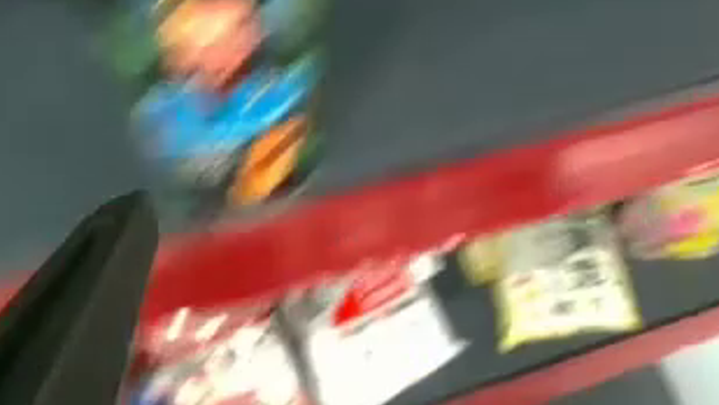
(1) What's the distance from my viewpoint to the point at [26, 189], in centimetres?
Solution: Depth: 30.9 centimetres.
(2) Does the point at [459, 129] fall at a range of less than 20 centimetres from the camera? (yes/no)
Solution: no
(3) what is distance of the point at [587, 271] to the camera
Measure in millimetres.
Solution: Looks like 716 millimetres.
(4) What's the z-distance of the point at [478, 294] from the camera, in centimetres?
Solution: Depth: 72.1 centimetres.
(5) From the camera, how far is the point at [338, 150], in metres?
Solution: 0.313 metres from the camera.
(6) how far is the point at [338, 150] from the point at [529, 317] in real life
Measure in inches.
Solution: Roughly 17.2 inches.
